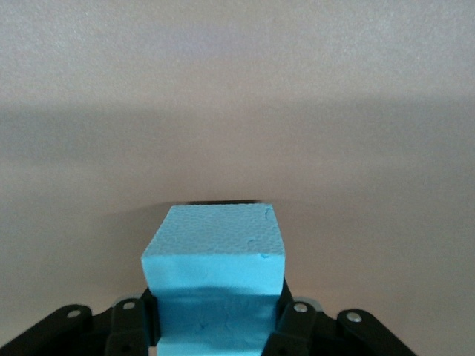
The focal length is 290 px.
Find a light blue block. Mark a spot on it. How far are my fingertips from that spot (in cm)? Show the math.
Where the fingertips would meet: at (221, 289), depth ≈ 16.4 cm
Light blue block: at (213, 259), depth ≈ 11.6 cm
Ahead = object depth - fingertip depth = 11.6 - 16.4 = -4.8 cm
Right of the fingertips ≈ 0.0 cm
Down from the fingertips ≈ -3.0 cm
Straight-line distance = sqrt(ahead^2 + right^2 + down^2) = sqrt((-4.8)^2 + 0.0^2 + (-3.0)^2) = 5.7 cm
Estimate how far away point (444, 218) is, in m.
0.189
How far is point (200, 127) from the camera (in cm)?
16.5
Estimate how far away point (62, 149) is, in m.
0.167
